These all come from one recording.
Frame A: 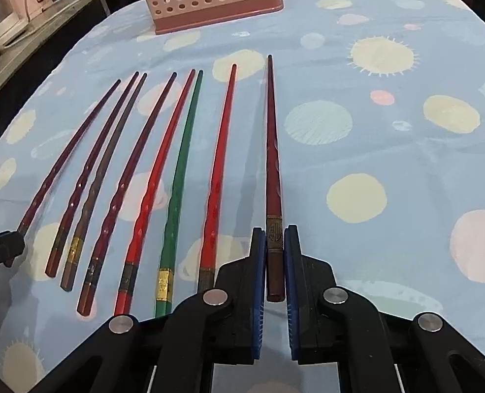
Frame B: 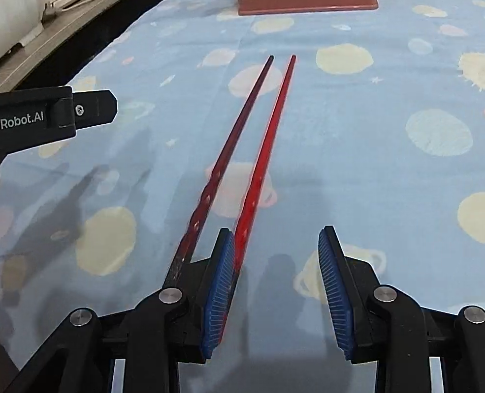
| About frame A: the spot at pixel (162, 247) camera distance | 185 millimeters |
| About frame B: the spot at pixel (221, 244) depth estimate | 109 millimeters |
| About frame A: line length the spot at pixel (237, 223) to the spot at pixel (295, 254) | 88 millimeters |
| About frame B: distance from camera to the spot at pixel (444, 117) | 177 millimeters |
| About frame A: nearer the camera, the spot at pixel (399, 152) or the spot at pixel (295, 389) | the spot at pixel (295, 389) |
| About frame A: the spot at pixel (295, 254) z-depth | 97 millimeters |
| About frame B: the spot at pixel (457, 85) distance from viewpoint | 191 millimeters |
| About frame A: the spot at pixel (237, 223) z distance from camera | 182 millimeters |
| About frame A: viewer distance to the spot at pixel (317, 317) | 70 millimeters |
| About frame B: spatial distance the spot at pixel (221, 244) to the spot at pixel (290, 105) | 146 millimeters |
